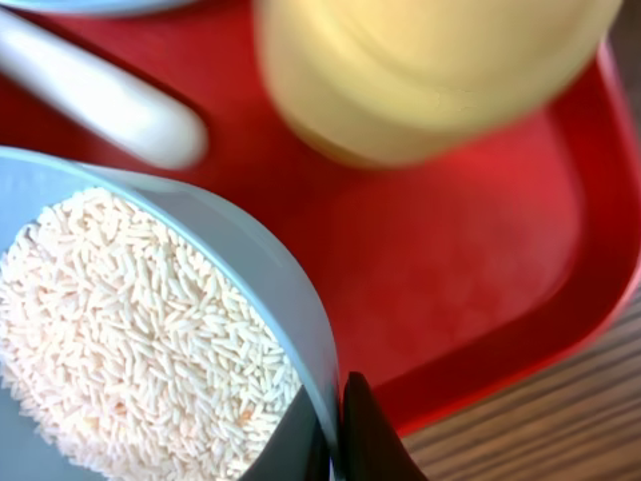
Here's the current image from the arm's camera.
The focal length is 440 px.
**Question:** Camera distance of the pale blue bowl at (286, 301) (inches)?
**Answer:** 3.5 in

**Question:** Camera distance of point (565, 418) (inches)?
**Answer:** 6.9 in

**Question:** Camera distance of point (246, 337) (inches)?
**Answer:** 4.7 in

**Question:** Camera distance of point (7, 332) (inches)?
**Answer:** 5.0 in

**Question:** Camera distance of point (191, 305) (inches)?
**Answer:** 4.8 in

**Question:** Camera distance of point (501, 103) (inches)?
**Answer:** 2.6 in

